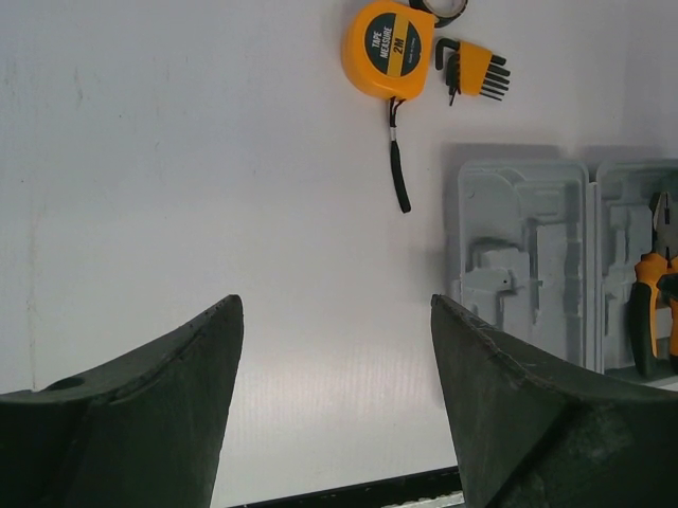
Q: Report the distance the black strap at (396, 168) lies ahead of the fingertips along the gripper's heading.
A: 148 millimeters
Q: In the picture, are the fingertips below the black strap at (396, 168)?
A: yes
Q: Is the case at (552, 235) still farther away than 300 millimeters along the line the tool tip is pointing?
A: no
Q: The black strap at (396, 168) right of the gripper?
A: yes
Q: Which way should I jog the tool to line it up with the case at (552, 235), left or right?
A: right
